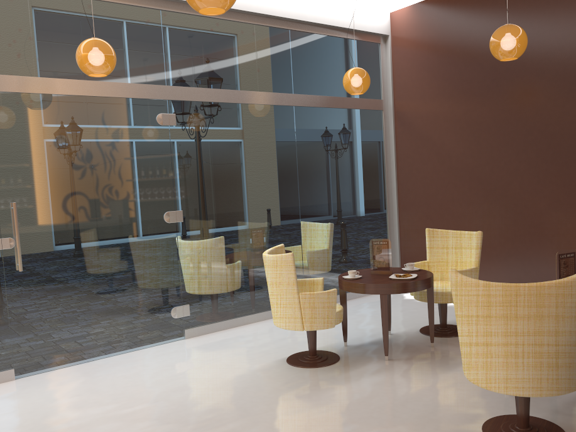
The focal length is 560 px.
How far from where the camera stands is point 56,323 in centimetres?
511

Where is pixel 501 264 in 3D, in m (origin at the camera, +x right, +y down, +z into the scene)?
(2.51, 0.56, 6.49)

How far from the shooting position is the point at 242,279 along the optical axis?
631cm

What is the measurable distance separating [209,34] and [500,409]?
4.59 metres

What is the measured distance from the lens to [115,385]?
15.1 ft

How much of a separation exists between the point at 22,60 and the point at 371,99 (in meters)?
4.30

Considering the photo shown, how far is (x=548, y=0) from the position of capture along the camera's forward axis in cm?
578

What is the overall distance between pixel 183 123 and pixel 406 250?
11.8 feet

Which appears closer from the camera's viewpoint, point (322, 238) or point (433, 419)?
point (433, 419)

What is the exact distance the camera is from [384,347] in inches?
189

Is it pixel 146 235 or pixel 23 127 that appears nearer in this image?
pixel 23 127

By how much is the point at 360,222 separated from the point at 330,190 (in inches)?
27.0

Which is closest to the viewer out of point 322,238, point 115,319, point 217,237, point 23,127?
point 23,127

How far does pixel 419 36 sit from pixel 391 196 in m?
2.13

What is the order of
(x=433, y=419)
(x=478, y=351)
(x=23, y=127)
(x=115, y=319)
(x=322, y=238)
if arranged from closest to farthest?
(x=478, y=351), (x=433, y=419), (x=23, y=127), (x=115, y=319), (x=322, y=238)

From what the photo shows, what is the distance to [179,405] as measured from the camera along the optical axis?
409 cm

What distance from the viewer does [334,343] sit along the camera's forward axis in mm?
5391

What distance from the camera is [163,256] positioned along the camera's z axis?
5.73 meters

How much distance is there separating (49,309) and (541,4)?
18.9 ft

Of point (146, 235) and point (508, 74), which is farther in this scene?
point (508, 74)

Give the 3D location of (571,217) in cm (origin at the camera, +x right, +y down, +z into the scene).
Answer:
(294, 2, 574)

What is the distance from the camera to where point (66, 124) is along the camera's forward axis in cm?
515

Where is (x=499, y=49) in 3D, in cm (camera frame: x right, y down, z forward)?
(172, -136, 453)
